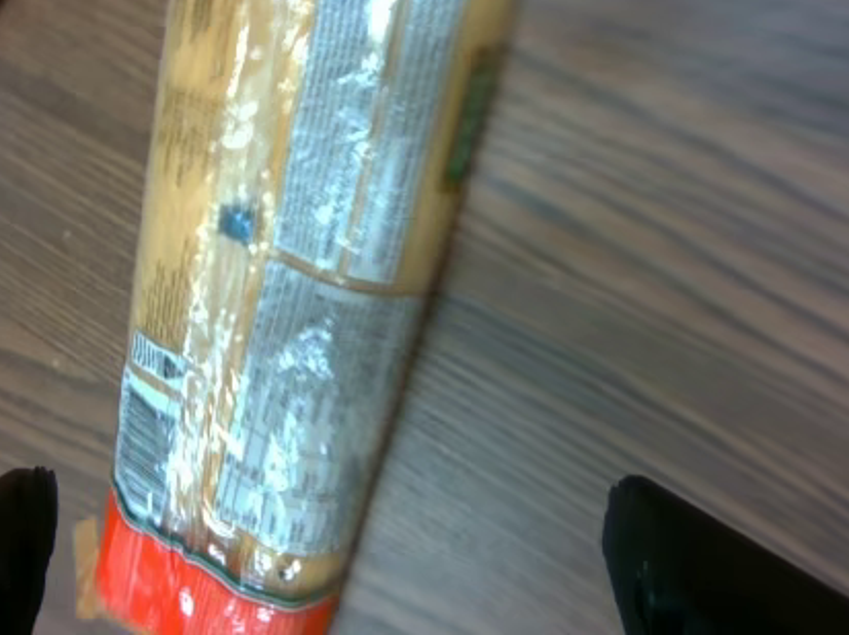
Width of the pale printed label seen at x=331, y=333 please. Use mm. Roughly is fine.
Answer: 39 mm
